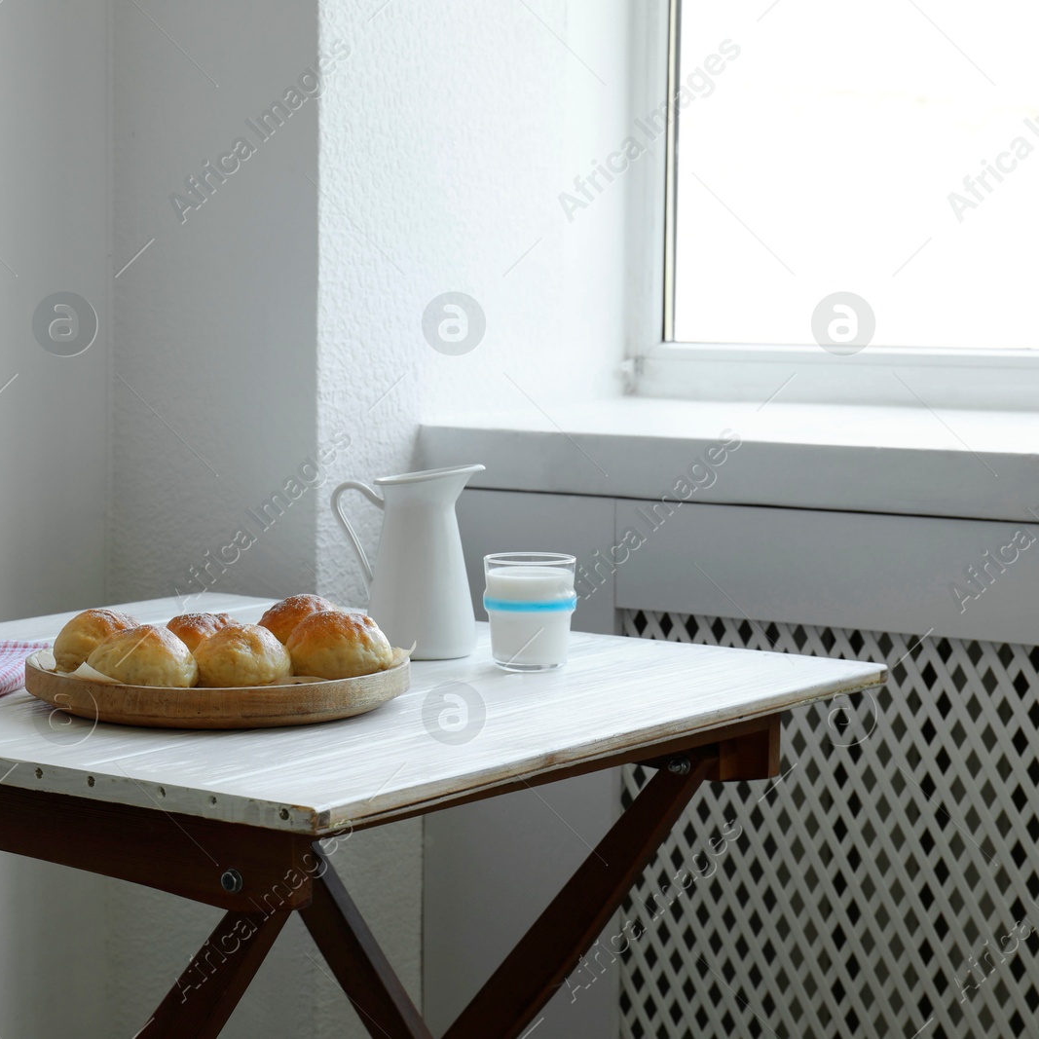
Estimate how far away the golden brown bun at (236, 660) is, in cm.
255.3
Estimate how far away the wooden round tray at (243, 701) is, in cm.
253.3
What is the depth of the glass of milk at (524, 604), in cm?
274.2
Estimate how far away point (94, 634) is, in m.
2.626
